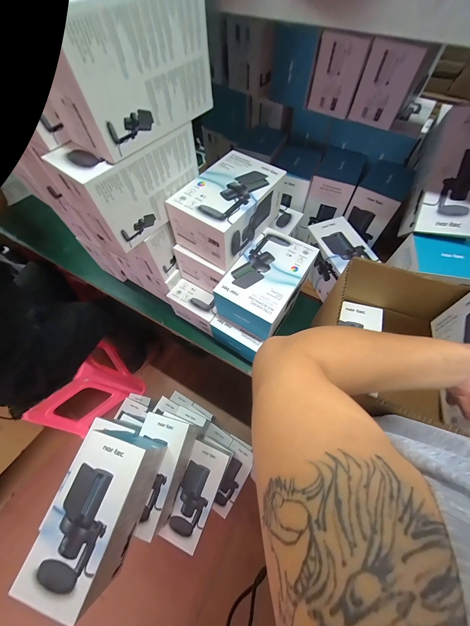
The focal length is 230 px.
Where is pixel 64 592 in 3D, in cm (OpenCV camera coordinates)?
(-25.3, 41.5, 34.7)

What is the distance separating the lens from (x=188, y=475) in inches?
25.96

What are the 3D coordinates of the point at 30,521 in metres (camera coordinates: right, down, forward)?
(-1.020, 1.040, 1.164)

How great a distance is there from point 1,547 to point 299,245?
1.853 m

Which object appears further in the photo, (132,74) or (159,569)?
(159,569)

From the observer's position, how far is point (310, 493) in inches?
4.73

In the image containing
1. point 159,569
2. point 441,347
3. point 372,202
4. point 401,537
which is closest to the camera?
point 401,537

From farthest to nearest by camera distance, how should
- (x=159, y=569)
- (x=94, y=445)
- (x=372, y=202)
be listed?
(x=159, y=569) → (x=372, y=202) → (x=94, y=445)

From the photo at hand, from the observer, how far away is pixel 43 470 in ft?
4.029

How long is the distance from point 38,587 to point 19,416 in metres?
0.719

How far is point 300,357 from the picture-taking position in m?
0.242

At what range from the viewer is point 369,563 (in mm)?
87

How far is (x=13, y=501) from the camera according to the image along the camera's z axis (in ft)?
3.749

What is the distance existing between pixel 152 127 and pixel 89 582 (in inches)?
28.07

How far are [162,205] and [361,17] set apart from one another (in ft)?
1.247

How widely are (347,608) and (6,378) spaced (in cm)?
96.9

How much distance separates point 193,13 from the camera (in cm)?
33.0

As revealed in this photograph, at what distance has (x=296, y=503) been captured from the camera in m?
0.122

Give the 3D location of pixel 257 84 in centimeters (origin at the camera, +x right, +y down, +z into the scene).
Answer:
(6.7, -68.6, 70.2)

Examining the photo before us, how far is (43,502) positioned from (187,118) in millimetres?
1802

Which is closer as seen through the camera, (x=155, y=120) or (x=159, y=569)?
(x=155, y=120)

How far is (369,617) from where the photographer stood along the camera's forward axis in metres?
0.078

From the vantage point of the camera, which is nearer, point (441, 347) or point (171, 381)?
point (441, 347)
